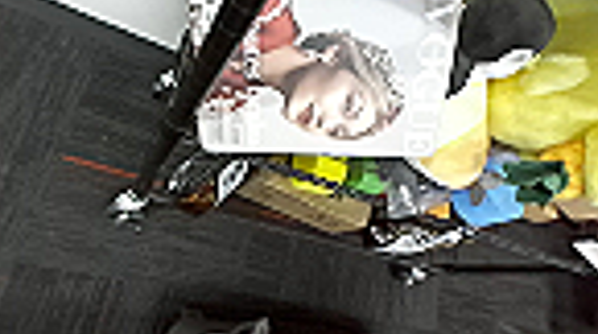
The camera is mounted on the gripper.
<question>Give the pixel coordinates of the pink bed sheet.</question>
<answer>I don't see any pink bed sheet in this image.</answer>
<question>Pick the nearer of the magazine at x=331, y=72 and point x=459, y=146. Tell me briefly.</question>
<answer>The magazine at x=331, y=72, it seems.</answer>
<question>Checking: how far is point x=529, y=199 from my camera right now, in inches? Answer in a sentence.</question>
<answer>I'd estimate 16.7 inches.</answer>
